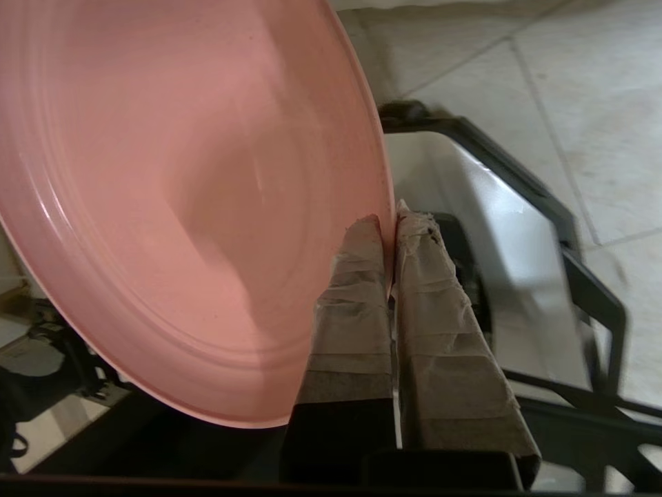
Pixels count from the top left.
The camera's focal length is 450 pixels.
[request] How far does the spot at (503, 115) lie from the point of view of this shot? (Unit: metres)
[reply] roughly 0.629 metres
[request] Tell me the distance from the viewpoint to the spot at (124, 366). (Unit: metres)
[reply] roughly 0.208 metres
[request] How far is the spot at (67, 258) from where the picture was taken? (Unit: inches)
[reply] roughly 8.6 inches
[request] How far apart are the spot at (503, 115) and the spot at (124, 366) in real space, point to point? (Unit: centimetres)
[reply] roughly 59.7 centimetres
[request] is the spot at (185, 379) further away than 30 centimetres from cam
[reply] no
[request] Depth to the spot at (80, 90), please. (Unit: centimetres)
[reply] roughly 19.8 centimetres
